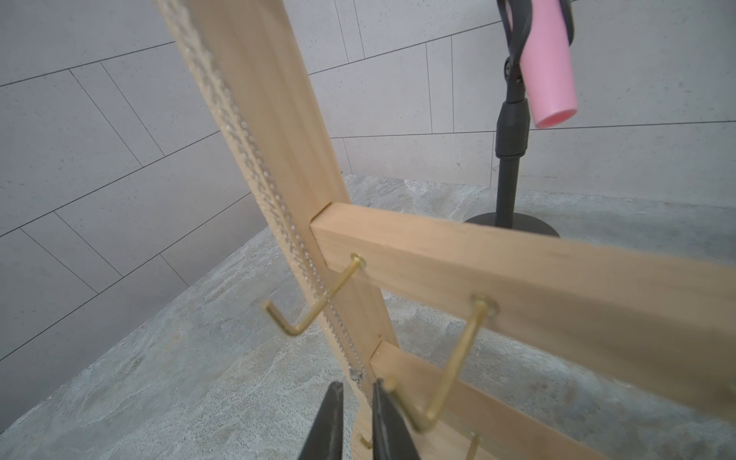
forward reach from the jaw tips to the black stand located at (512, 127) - 17.4cm.
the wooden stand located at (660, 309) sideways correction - Right: 4.9cm.
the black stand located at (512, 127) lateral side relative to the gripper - Right.
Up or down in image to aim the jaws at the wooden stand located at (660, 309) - Up.
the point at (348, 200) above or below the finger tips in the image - Above.
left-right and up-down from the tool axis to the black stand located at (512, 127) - Right: 12.9cm, then up: 7.3cm.
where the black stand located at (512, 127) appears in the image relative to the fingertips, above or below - Above.
